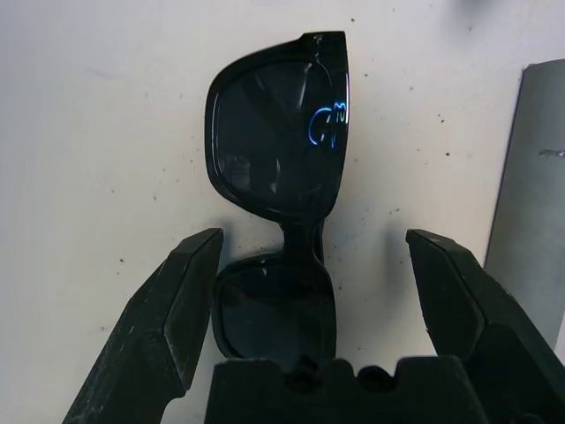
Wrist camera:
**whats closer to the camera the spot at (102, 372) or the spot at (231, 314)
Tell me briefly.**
The spot at (102, 372) is nearer.

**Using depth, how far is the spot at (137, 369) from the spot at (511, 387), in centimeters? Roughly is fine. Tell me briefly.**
About 8 cm apart.

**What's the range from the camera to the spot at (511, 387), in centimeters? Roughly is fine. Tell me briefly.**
The spot at (511, 387) sits about 7 cm away.

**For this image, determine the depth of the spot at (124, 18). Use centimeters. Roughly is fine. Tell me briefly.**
That's 12 cm.

